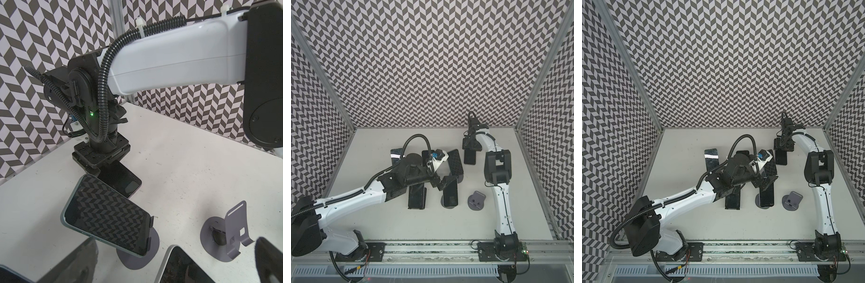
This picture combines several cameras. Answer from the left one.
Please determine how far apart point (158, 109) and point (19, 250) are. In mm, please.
609 mm

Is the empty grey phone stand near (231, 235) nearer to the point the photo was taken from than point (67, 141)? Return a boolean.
true

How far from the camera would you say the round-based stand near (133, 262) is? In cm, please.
29.7 cm

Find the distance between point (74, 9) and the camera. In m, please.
0.518 m

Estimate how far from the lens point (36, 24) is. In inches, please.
18.3 in

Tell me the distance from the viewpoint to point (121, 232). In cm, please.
24.1 cm

